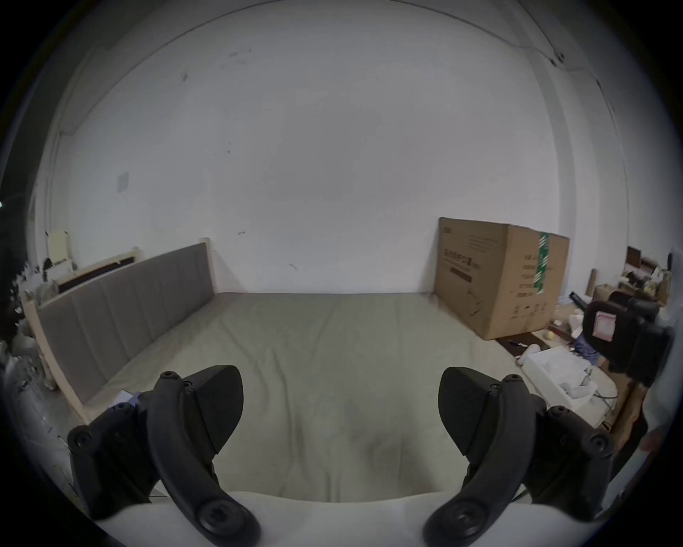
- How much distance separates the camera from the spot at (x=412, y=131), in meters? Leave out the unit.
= 1.010
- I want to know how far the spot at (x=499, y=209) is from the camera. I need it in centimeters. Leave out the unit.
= 111.4
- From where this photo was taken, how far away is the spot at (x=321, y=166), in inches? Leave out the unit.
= 42.6
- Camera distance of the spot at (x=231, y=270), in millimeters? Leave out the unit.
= 1245
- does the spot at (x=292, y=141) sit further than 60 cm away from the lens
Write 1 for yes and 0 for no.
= 1
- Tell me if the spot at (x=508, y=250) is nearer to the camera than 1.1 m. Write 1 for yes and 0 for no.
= 1
